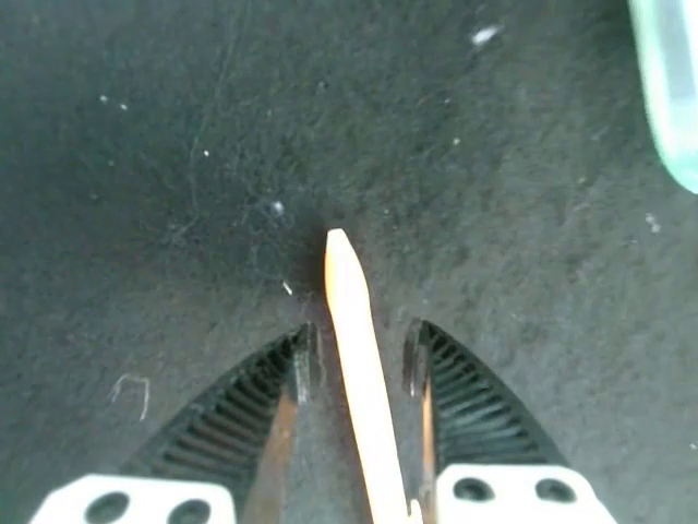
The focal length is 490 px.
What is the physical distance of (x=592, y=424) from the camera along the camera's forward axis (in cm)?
18.2

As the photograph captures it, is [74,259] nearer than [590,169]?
Yes

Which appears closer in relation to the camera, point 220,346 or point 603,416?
point 220,346

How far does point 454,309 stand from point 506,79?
2.81 inches

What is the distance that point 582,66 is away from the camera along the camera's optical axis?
15.3 centimetres

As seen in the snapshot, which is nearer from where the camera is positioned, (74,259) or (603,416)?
(74,259)

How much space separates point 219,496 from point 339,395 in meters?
0.08

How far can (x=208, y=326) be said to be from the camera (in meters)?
0.14

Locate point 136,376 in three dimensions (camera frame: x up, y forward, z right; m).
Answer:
(-0.030, 0.132, -0.060)

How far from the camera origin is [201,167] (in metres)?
0.13

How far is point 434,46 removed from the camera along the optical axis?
0.14m

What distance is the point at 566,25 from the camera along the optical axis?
5.86 inches

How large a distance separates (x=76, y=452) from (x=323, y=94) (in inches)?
4.56

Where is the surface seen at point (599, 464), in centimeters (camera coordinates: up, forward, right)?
(-7.6, 18.6, 9.0)

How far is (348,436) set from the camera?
0.15 metres

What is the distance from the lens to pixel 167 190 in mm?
125

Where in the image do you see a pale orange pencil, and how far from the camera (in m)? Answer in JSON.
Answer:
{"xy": [347, 284], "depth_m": 0.136}

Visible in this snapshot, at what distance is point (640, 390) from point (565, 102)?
11.1cm
